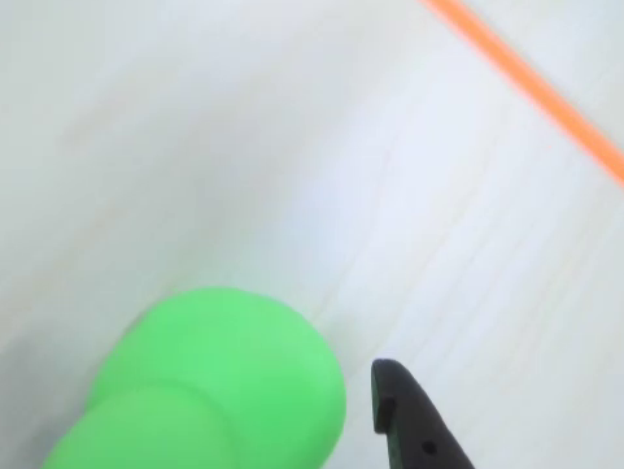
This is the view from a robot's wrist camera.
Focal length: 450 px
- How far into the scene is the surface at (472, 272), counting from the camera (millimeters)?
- 201 mm.
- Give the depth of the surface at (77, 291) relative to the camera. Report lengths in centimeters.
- 16.9 cm.
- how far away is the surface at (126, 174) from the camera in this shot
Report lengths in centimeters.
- 18.4 cm.
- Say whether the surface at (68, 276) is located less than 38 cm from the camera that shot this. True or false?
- True.
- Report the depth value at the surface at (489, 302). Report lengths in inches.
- 7.9 in.
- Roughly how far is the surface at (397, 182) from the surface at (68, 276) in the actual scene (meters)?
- 0.144 m.
